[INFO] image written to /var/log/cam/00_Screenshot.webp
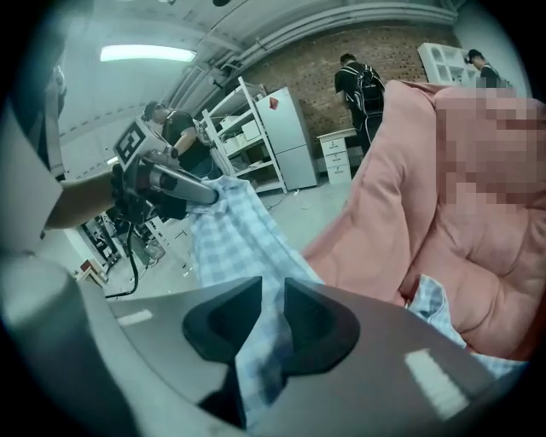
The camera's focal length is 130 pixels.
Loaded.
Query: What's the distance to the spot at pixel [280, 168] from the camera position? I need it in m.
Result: 2.02
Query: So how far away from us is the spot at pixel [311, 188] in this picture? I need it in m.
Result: 2.02
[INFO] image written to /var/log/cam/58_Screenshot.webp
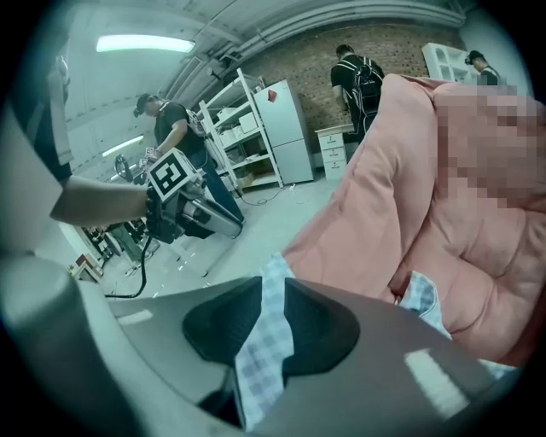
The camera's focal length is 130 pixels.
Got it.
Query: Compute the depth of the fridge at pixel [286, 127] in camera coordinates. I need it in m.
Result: 1.59
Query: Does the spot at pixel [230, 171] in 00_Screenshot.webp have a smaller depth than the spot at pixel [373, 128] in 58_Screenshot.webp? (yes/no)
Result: no
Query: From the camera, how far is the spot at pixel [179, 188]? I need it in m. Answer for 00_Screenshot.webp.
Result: 0.15
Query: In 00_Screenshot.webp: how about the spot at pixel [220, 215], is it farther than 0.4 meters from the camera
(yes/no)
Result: no
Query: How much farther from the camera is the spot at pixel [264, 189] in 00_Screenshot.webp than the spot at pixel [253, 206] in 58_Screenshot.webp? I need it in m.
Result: 0.49
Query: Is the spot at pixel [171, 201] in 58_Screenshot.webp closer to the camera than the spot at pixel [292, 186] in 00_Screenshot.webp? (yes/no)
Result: yes
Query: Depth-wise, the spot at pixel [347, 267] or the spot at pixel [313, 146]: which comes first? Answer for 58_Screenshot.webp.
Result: spot at pixel [347, 267]
